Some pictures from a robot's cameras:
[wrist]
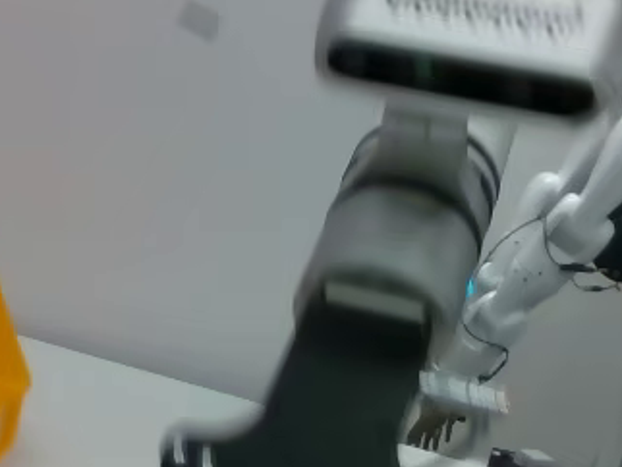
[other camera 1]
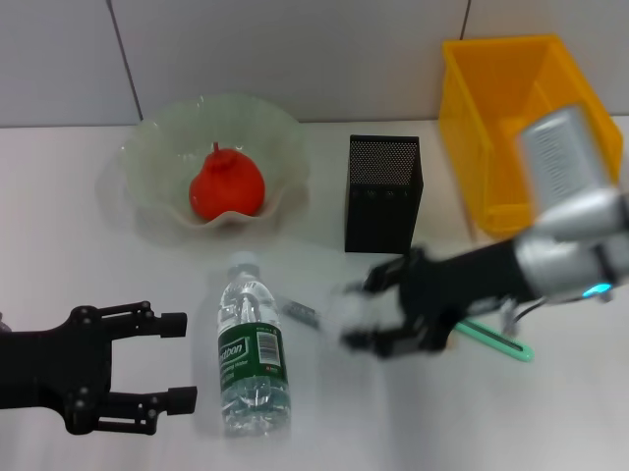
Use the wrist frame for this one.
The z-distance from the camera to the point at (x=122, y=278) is 91.5 cm.
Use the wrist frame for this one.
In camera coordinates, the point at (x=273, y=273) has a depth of 90.7 cm.
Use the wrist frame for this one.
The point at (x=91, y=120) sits 89.8 cm from the camera.
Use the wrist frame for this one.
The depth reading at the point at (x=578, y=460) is 257.6 cm.
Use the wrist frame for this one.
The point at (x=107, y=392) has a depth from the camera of 82.4 cm.
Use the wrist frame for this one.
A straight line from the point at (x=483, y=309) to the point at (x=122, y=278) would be 130.7 cm long.
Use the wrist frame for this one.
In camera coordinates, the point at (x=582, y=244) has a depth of 203.1 cm.
